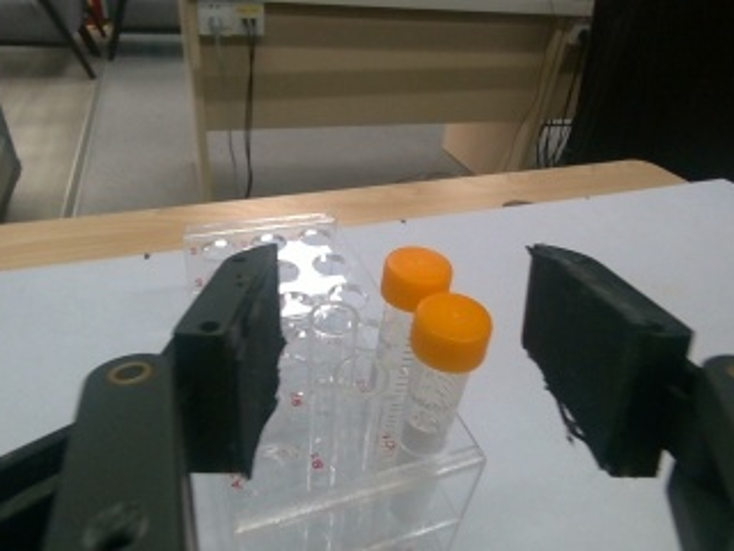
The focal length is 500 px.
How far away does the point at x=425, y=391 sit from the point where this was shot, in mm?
Approx. 140 mm.
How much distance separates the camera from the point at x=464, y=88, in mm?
Approx. 1626 mm.
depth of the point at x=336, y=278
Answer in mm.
Approx. 227 mm.
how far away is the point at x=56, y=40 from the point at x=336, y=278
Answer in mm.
Approx. 3359 mm.
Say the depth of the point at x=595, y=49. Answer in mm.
Approx. 1342 mm.
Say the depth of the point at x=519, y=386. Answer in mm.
Approx. 279 mm.
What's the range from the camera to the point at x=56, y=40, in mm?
Approx. 2760 mm.
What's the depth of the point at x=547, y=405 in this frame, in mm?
Approx. 270 mm.
